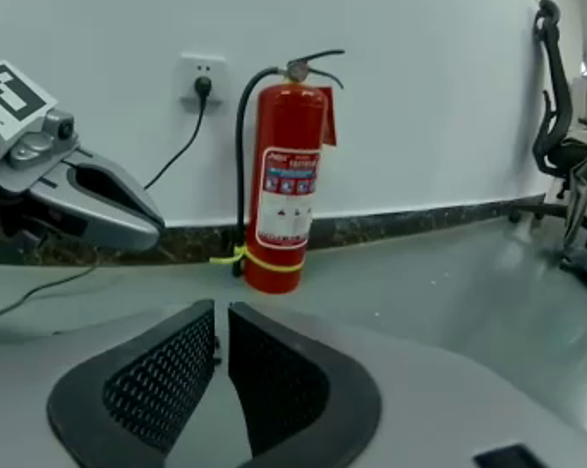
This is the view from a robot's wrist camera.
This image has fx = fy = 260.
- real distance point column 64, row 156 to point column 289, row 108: 35.3 cm
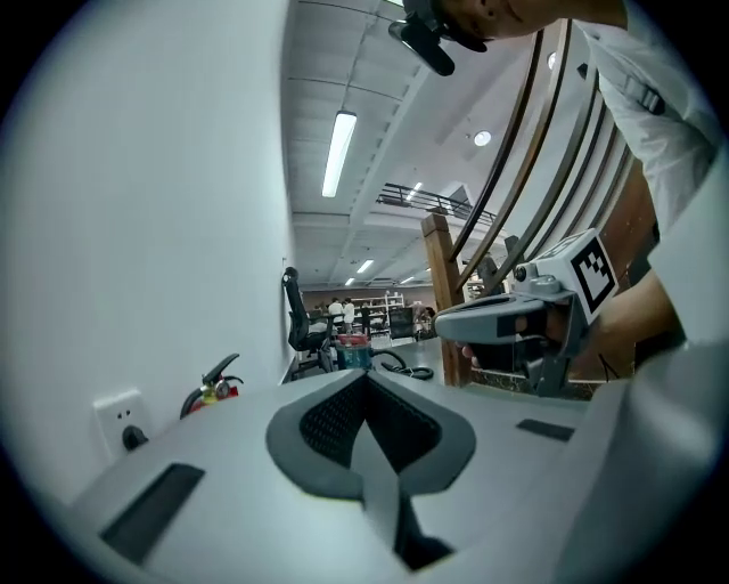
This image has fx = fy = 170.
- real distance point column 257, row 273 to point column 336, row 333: 103.3 cm
